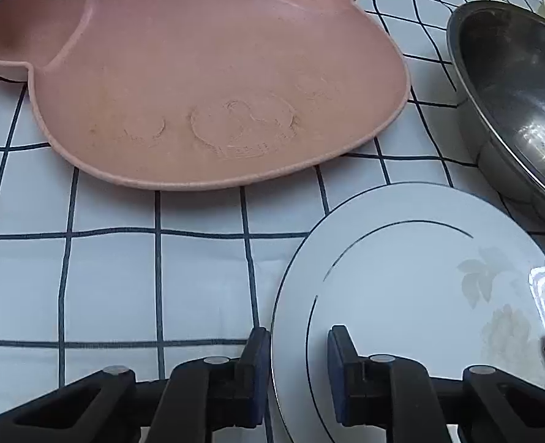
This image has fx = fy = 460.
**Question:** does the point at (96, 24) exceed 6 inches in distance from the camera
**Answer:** Yep.

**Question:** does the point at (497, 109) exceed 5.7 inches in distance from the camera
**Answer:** Yep.

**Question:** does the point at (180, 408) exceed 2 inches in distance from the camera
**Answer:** Yep.

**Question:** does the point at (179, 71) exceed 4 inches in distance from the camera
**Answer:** Yep.

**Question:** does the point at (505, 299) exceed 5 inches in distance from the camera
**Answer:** Yep.

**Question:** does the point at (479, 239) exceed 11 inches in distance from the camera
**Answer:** Nope.

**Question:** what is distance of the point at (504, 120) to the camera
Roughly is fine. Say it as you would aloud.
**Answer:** Eleven inches.

